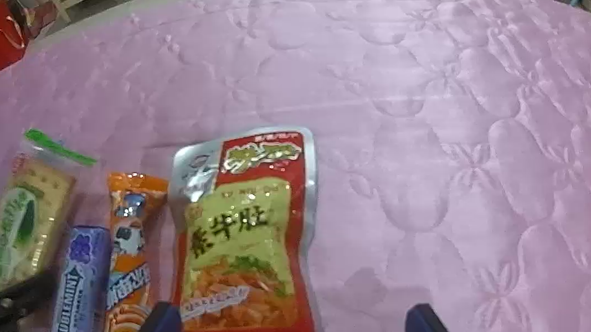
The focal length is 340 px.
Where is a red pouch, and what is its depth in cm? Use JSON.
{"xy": [247, 261], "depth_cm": 14.2}
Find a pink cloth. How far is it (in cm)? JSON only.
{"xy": [458, 117], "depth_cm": 18.4}
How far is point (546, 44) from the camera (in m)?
0.207
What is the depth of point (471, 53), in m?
0.207
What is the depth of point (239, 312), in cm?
13.2
